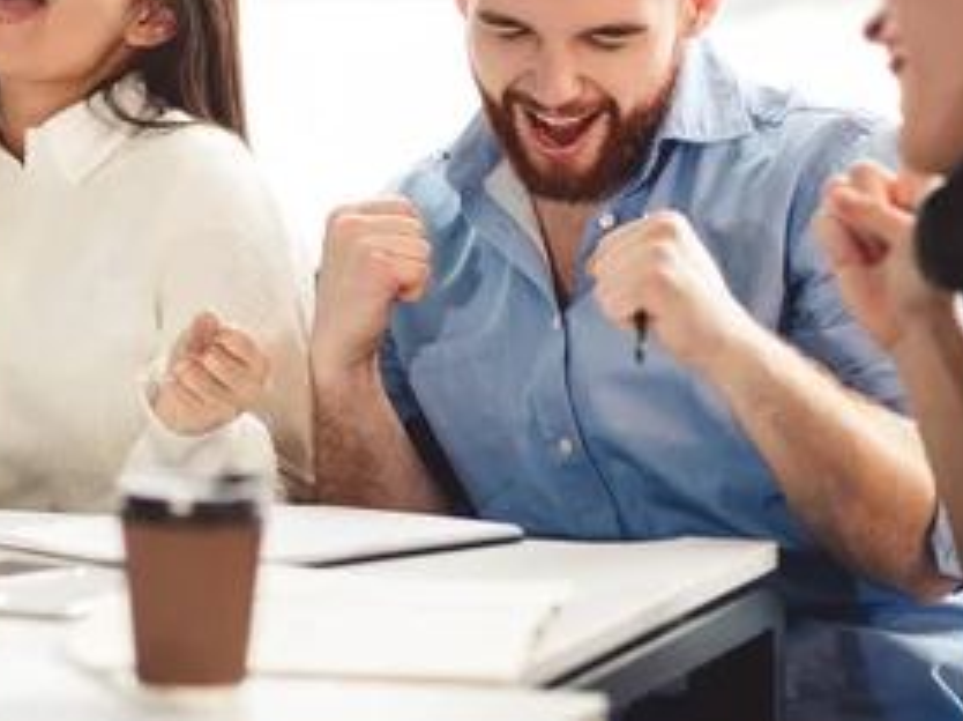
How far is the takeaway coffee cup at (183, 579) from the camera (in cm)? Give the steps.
Endpoints: (189, 475), (189, 688)
Real size ≈ 11.5 cm
Apparent size = 688 - 475 = 213 px
Focal length ≈ 4520 px
Depth = focal length · real size / apparent size = 4520 · 11.5 / 213 = 244.0 cm
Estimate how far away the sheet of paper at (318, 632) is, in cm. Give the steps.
Endpoints: (84, 613), (545, 629)
Real size ≈ 26.5 cm
Apparent size = √((545 - 84)² + (629 - 613)²) = 461 px
Depth = focal length · real size / apparent size = 4520 · 26.5 / 461 = 259.8 cm
